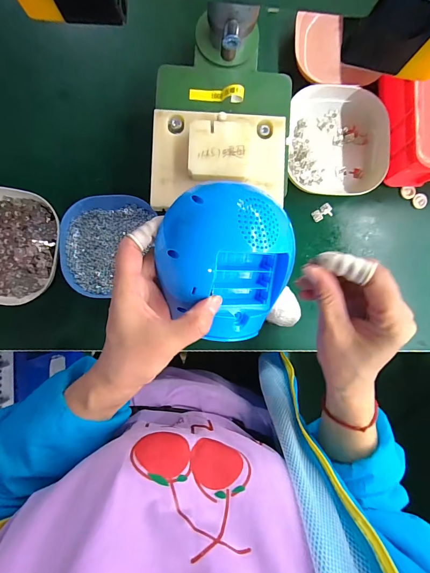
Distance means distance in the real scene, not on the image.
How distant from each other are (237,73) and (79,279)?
32.1 cm

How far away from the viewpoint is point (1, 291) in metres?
0.418

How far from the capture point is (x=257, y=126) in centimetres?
36.6

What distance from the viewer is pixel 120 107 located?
17.46 inches

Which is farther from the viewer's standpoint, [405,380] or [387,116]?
[405,380]

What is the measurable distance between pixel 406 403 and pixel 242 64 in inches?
54.23

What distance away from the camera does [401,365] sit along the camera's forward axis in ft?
4.245

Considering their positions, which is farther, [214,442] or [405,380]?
[405,380]

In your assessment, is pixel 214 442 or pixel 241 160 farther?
pixel 241 160

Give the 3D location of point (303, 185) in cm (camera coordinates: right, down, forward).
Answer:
(12.2, -14.0, 44.2)

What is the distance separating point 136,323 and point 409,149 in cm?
37.9

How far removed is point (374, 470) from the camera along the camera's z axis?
0.300 meters

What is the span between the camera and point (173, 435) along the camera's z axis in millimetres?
283

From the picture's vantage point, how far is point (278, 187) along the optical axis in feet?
1.183

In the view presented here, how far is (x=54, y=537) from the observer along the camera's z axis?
0.195m

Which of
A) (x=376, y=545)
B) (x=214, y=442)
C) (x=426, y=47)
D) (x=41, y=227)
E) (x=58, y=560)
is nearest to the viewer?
(x=426, y=47)

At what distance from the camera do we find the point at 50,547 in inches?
7.48

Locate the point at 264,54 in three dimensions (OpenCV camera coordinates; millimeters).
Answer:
(70, -325, 448)

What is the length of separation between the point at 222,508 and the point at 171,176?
31.6 centimetres

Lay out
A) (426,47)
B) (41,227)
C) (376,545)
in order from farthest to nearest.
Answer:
(41,227) > (376,545) > (426,47)

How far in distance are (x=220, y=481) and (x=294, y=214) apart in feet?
1.099

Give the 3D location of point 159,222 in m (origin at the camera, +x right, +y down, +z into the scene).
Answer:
(-0.048, -0.056, 0.281)

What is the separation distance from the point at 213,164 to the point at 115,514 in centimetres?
31.4
